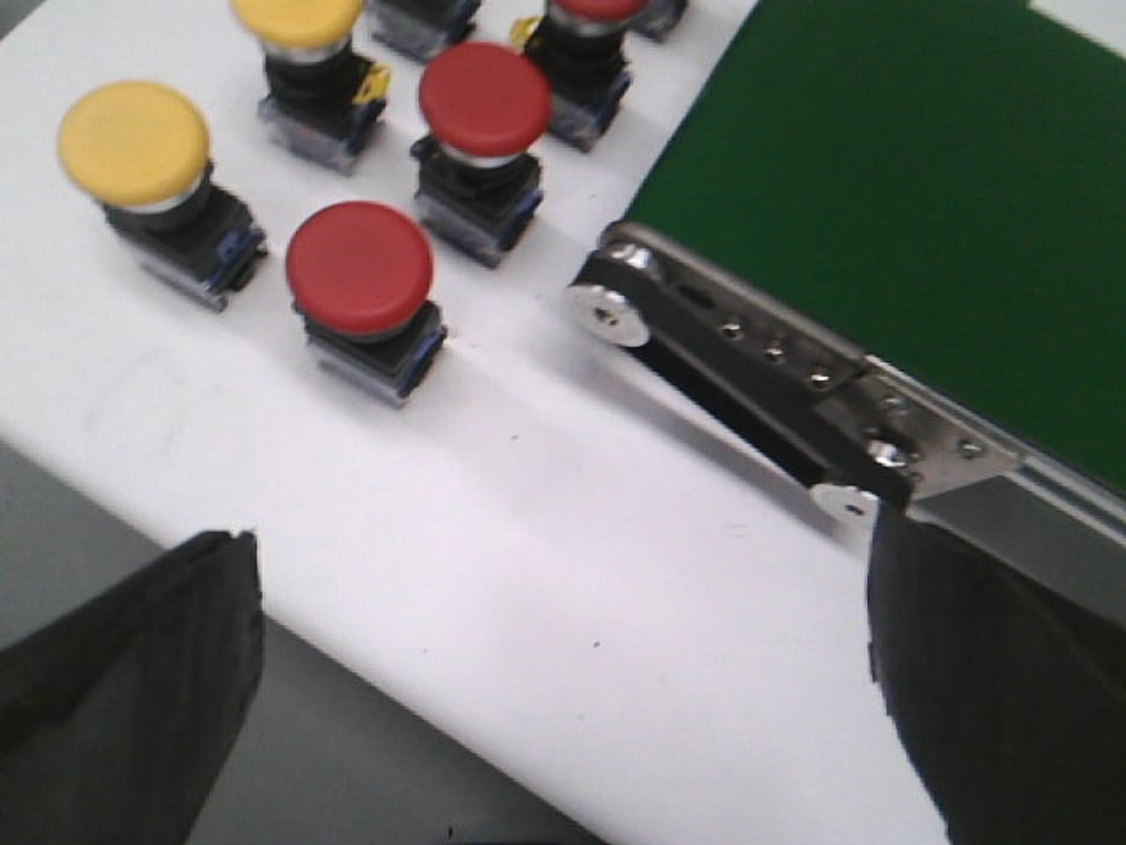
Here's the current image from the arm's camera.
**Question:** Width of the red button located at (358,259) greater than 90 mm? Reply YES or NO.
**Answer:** NO.

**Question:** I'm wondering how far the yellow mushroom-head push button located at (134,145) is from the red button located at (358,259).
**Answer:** 66 mm.

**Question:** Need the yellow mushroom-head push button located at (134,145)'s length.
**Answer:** 76 mm.

